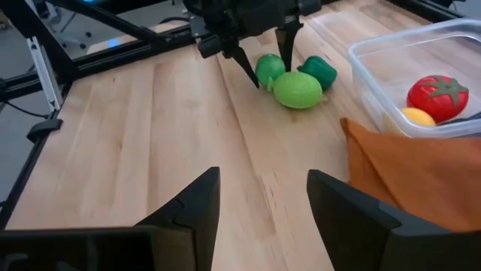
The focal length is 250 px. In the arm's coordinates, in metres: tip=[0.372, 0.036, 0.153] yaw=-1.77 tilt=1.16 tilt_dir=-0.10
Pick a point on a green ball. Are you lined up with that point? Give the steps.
Green ball: at (296, 87)
Where the gripper would land, going straight down: below the image
Offset right in the image ≈ 0.045 m
Offset up in the image ≈ 0.218 m
Image right, in the arm's axes = (cos(yaw), sin(yaw)) = (cos(-1.77), sin(-1.77)) = (-0.198, -0.980)
Image up, in the arm's axes = (-sin(yaw), cos(yaw)) = (0.980, -0.198)
Move = offset right × image right + offset up × image up = 0.045 × (-0.198, -0.980) + 0.218 × (0.980, -0.198) = (0.205, -0.087) m
Goal = tip + move = (0.372, 0.036) + (0.205, -0.087) = (0.577, -0.051) m
Length of the move = √(0.205² + (-0.087)²) = 0.223 m
Lined up (within 0.02 m)? 0.223 ≥ 0.02, so no
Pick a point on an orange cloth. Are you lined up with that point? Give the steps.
Orange cloth: at (418, 172)
Where the gripper would land, going straight down: below the image
Offset right in the image ≈ 0.121 m
Offset up in the image ≈ 0.061 m
Image right, in the arm's axes = (cos(yaw), sin(yaw)) = (cos(-1.77), sin(-1.77)) = (-0.198, -0.980)
Image up, in the arm's axes = (-sin(yaw), cos(yaw)) = (0.980, -0.198)
Move = offset right × image right + offset up × image up = 0.121 × (-0.198, -0.980) + 0.061 × (0.980, -0.198) = (0.036, -0.131) m
Goal = tip + move = (0.372, 0.036) + (0.036, -0.131) = (0.408, -0.095) m
Length of the move = √(0.036² + (-0.131)²) = 0.136 m
Lined up (within 0.02 m)? 0.136 ≥ 0.02, so no
